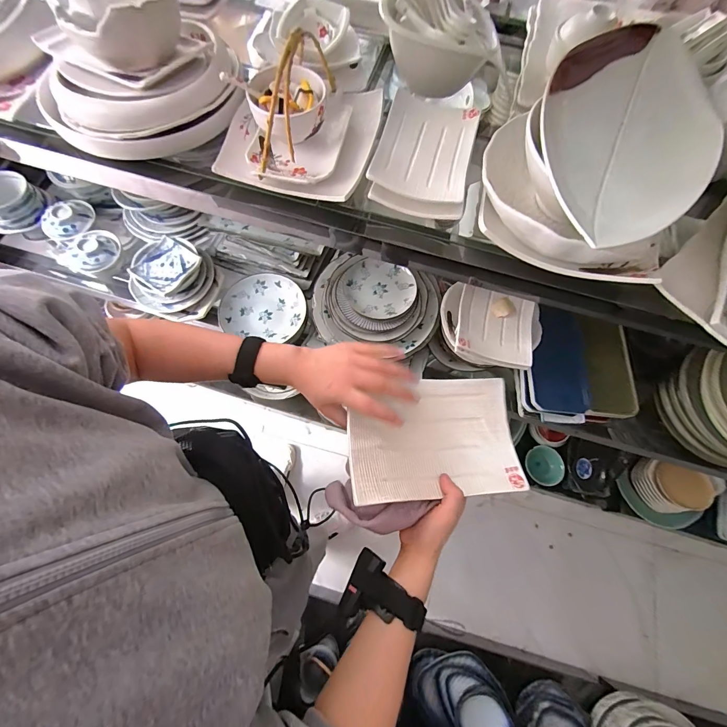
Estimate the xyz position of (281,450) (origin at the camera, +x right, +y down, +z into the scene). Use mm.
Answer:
(-336, 357, 1358)

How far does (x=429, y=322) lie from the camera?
732 millimetres

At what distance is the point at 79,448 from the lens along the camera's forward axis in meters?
0.214

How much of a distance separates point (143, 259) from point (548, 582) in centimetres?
172.9

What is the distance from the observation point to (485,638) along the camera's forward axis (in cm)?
116.5

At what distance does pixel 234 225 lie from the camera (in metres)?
0.804

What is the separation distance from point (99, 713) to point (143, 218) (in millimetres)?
1024

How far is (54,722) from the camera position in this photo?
13.5 centimetres

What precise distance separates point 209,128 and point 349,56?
0.285 m

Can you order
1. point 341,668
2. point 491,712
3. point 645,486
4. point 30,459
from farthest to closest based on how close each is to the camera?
1. point 645,486
2. point 491,712
3. point 341,668
4. point 30,459

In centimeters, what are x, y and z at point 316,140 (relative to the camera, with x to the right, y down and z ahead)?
(-8.0, -38.3, 56.6)

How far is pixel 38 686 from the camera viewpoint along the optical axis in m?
0.138

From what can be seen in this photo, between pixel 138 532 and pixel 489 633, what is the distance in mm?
1432

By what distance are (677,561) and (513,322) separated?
144.8 centimetres

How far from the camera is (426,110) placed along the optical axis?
560mm

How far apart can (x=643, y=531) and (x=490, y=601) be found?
71.9cm

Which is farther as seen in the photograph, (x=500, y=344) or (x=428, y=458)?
(x=500, y=344)

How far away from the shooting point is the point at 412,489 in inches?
14.61

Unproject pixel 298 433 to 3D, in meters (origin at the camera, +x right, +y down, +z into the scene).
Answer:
(-0.267, 0.289, 1.369)

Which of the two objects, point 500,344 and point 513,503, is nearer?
point 500,344

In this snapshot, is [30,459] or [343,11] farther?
[343,11]

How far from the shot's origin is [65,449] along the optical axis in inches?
8.08

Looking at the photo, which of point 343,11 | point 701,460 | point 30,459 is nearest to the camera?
point 30,459
